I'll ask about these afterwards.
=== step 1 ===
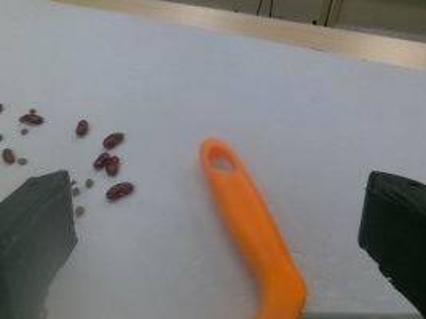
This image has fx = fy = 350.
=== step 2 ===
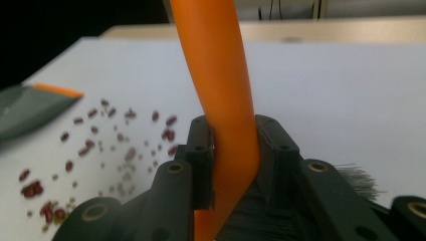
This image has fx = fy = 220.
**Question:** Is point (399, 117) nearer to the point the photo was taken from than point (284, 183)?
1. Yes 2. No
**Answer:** 2. No

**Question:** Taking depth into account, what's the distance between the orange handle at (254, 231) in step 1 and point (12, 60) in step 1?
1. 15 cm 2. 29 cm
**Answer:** 2. 29 cm

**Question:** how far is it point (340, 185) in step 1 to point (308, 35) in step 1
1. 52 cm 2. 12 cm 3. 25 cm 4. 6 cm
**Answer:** 3. 25 cm

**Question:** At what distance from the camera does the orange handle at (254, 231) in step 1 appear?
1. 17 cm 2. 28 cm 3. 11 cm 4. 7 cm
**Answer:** 1. 17 cm

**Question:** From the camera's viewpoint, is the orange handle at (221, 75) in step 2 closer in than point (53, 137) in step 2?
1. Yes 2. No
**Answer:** 1. Yes

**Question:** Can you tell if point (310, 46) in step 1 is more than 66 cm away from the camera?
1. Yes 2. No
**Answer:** 2. No

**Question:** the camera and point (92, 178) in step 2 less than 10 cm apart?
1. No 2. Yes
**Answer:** 1. No

